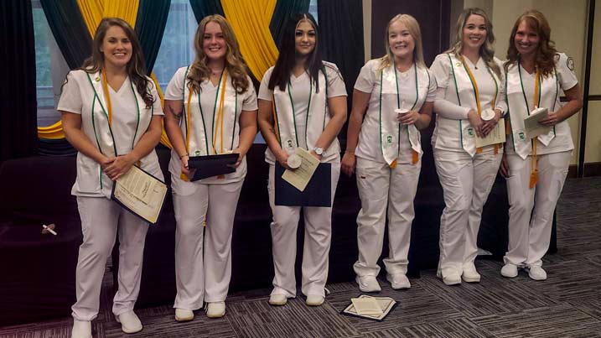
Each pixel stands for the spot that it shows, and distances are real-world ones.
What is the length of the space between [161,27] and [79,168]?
2178mm

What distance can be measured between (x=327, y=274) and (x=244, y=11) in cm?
239

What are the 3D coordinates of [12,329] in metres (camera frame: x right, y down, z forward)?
(-1.39, 0.77, 2.87)

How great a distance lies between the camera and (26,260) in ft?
9.47

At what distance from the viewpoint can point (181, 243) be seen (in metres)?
2.92

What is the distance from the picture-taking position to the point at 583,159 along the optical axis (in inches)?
268

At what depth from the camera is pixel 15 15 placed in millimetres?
3941

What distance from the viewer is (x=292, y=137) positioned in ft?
9.89

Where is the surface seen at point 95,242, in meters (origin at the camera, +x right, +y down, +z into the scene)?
(-0.90, 0.33, 2.61)

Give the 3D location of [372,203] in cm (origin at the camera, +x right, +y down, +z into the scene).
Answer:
(40, 19, 327)

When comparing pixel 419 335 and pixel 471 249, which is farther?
pixel 471 249

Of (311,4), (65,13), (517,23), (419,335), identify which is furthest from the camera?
(311,4)

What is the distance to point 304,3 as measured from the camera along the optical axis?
494cm

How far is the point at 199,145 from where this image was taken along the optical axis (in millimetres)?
2842

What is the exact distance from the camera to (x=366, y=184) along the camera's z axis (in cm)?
326

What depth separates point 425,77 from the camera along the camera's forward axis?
317cm

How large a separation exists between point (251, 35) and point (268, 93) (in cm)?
187

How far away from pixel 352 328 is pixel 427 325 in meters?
0.38

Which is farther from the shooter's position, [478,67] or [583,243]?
[583,243]

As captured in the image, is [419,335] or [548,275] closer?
[419,335]

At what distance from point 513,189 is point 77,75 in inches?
96.2

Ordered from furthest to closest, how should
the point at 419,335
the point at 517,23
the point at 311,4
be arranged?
the point at 311,4 → the point at 517,23 → the point at 419,335

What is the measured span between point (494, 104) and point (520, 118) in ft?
0.58
